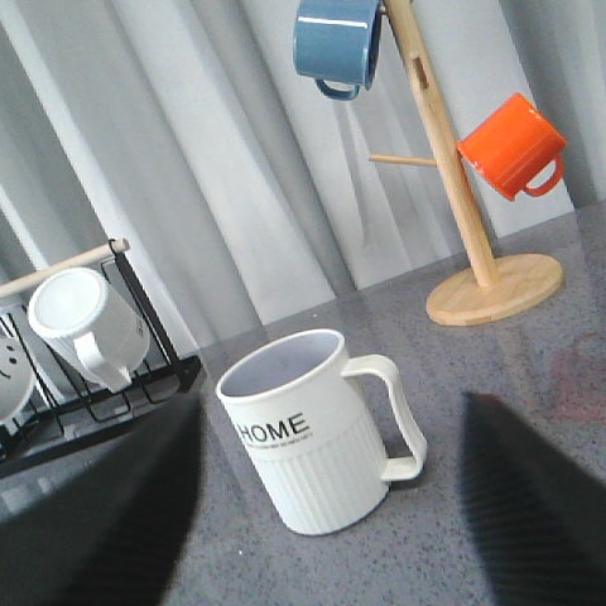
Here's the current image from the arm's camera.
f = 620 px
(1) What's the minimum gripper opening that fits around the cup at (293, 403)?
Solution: 9.7cm or so.
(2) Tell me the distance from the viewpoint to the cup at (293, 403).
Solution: It's about 33.7cm away.
